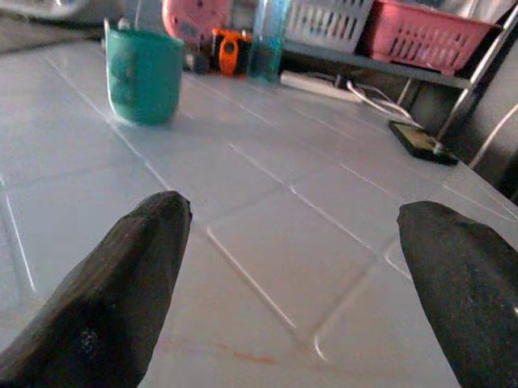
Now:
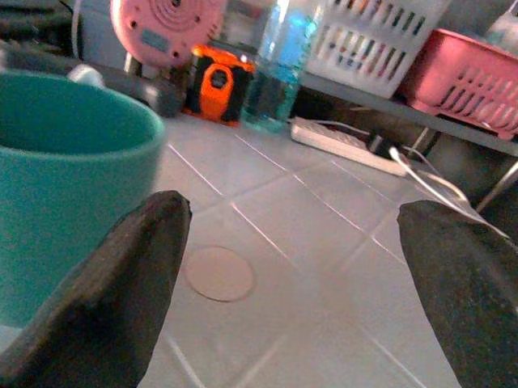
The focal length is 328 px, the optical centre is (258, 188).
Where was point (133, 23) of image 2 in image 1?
[176, 20]
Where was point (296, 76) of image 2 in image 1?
[279, 42]
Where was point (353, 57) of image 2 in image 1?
[320, 26]
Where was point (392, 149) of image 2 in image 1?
[348, 83]
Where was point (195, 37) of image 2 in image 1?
[213, 24]
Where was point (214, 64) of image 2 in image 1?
[225, 39]
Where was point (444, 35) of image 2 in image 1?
[382, 4]
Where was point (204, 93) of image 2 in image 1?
[221, 58]
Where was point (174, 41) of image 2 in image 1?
[200, 28]
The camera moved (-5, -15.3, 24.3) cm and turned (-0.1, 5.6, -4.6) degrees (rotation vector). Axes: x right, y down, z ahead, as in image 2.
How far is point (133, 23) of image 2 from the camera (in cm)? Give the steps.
In image 1: (176, 20)
Lens distortion: small
With the camera's turn undone = (176, 20) rotated by (0.1, -5.6, 4.6) degrees = (155, 7)
Parallax in x = 155 − 133 = 22 px
Pixels from centre = 155 − 258 = -103 px
Depth = (focal length × move right − pixels from centre × move ahead) / parallax = (328 × (-5) − (-103) × 24.3) / 22 = (-1640 − (-2502.9)) / 22 = 862.9 / 22 = 39.2 cm
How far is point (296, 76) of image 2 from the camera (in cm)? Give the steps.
In image 1: (279, 42)
Lens distortion: small
With the camera's turn undone = (279, 42) rotated by (0.1, -5.6, 4.6) degrees = (259, 43)
Parallax in x = 259 − 296 = -37 px
Pixels from centre = 259 − 258 = 1 px
Depth = (focal length × move right − pixels from centre × move ahead) / parallax = (328 × (-5) − 1 × 24.3) / (-37) = (-1640 − 24.3) / (-37) = -1664.3 / (-37) = 45.0 cm
